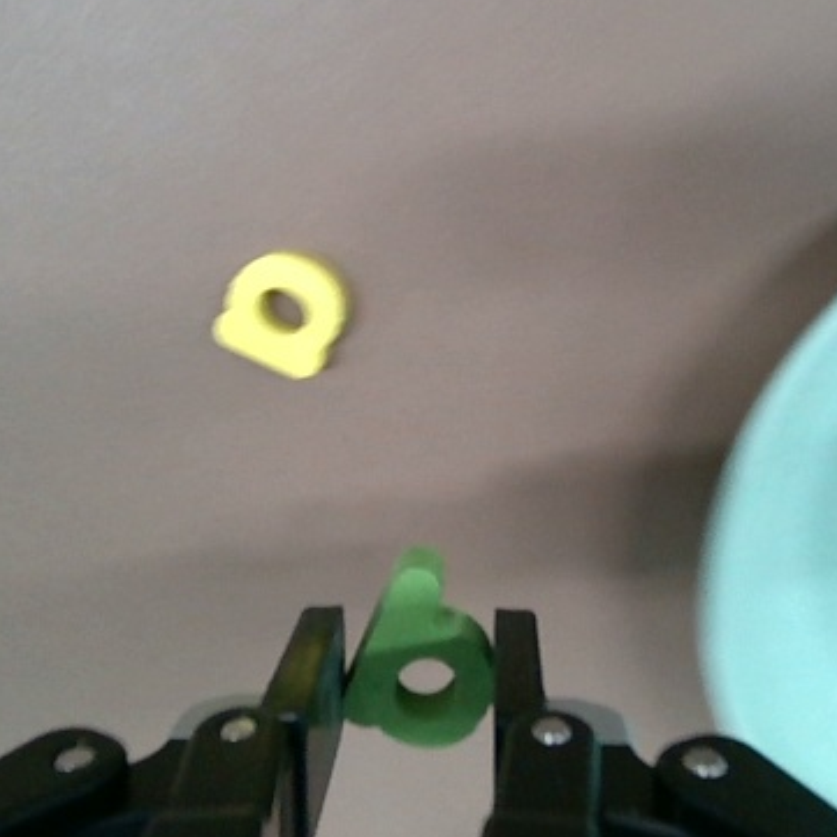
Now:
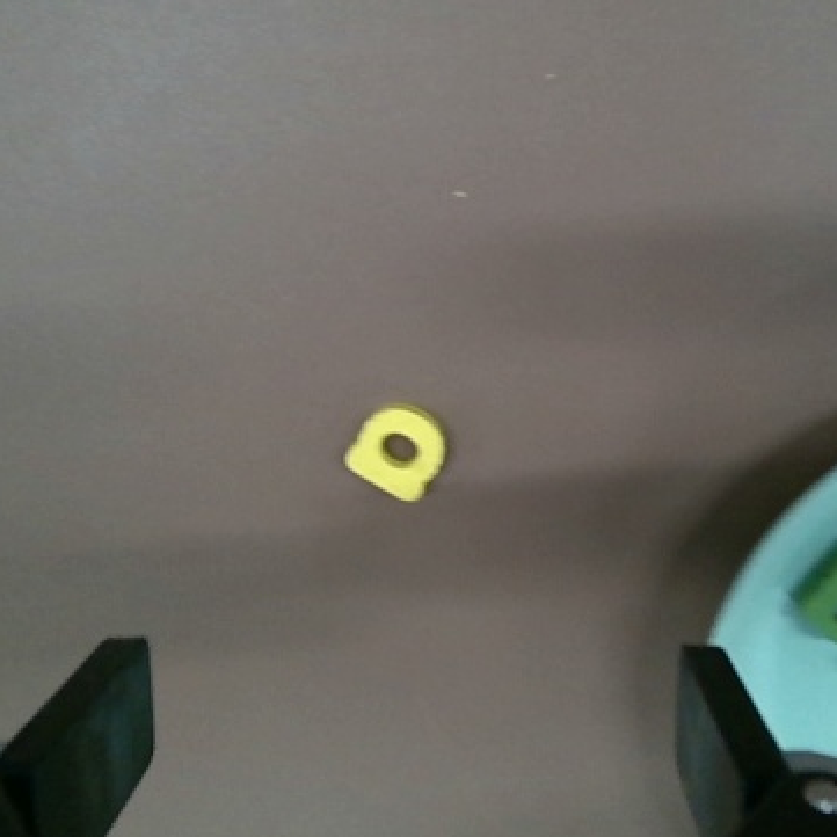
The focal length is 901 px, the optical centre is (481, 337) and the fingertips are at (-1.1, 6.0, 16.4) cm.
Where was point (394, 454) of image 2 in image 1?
[278, 315]
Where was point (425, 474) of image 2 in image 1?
[322, 340]
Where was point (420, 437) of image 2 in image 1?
[311, 291]
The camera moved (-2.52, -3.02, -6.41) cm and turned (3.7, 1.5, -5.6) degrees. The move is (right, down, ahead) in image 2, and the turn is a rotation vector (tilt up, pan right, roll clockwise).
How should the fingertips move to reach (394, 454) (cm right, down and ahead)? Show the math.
Same point in image 1: (278, 315)
Lens distortion: small
Corrected for the turn = (278, 315) rotated by (-3.7, -1.5, 5.6) degrees = (253, 352)
Parallax in x = 253 - 394 = -141 px
Pixels from centre = 253 - 481 = -228 px
Depth = (focal length * move right - pixels from centre * move ahead) / parallax = (901 * (-2.52) - (-228) * (-6.41)) / (-141) = (-2270.52 - 1461.48) / (-141) = -3732 / (-141) = 26.5 cm
Right of the camera = (x - centre x) * depth / focal length = (394 - 481) * 26.5 / 901 = -2.6 cm
Down from the camera = (y - centre y) * depth / focal length = (454 - 337) * 26.5 / 901 = 3.4 cm
Offset = (right, down, depth) - fingertips = (-2.6, 3.4, 26.5) - (-1.1, 6.0, 16.4) = (-1.5, -2.6, 10.1) cm
Between the fingers? no
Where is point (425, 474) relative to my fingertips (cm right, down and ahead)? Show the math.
Same point in image 1: (322, 340)
Lens distortion: small
Corrected for the turn = (322, 340) rotated by (-3.7, -1.5, 5.6) degrees = (295, 382)
Parallax in x = 295 - 425 = -130 px
Pixels from centre = 295 - 481 = -186 px
Depth = (focal length * move right - pixels from centre * move ahead) / parallax = (901 * (-2.52) - (-186) * (-6.41)) / (-130) = (-2270.52 - 1192.26) / (-130) = -3462.78 / (-130) = 26.6 cm
Right of the camera = (x - centre x) * depth / focal length = (425 - 481) * 26.6 / 901 = -1.7 cm
Down from the camera = (y - centre y) * depth / focal length = (474 - 337) * 26.6 / 901 = 4.0 cm
Offset = (right, down, depth) - fingertips = (-1.7, 4.0, 26.6) - (-1.1, 6.0, 16.4) = (-0.6, -2.0, 10.2) cm
Between the fingers? no
